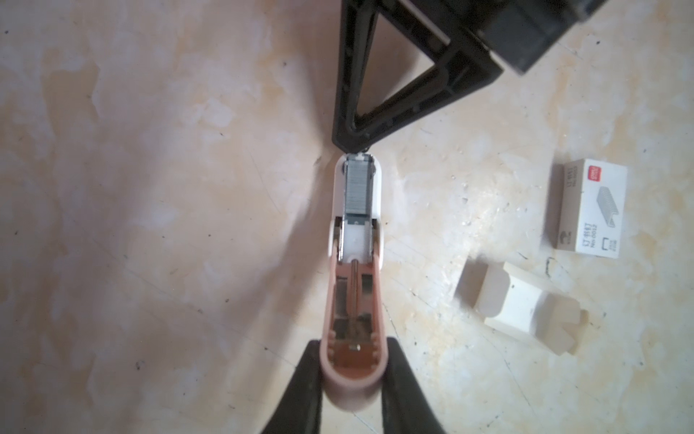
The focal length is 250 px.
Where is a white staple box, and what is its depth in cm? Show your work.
Pixel: (589, 211)
Opposite edges: (587, 255), (597, 160)
Span in the image = sqrt((597 - 587)^2 + (255 - 160)^2) = 96 px
True span ≈ 5.5 cm
Depth = focal length * true span / span in the image = 250 * 5.5 / 96 = 14.3 cm
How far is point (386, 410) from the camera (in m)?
0.074
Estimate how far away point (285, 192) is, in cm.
14.7
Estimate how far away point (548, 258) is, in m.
0.162
